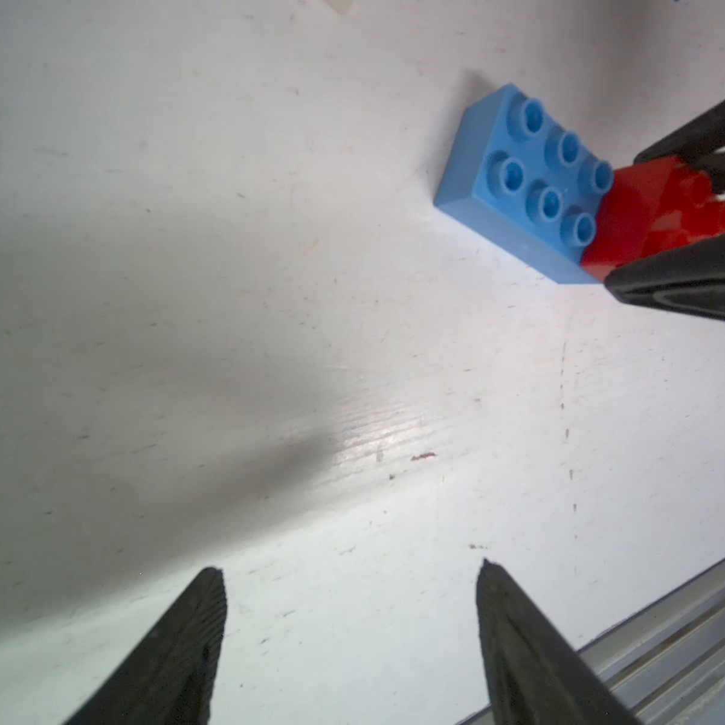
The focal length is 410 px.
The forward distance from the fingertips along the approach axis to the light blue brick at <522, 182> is 61 millimeters.
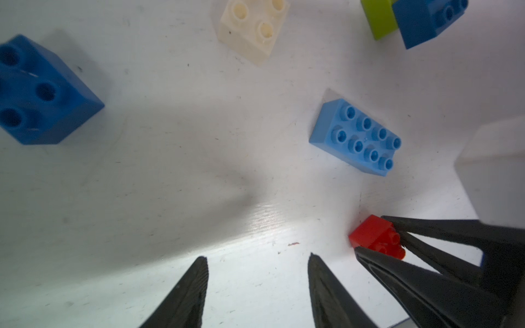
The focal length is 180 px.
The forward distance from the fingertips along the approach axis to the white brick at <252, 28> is 60 millimeters.
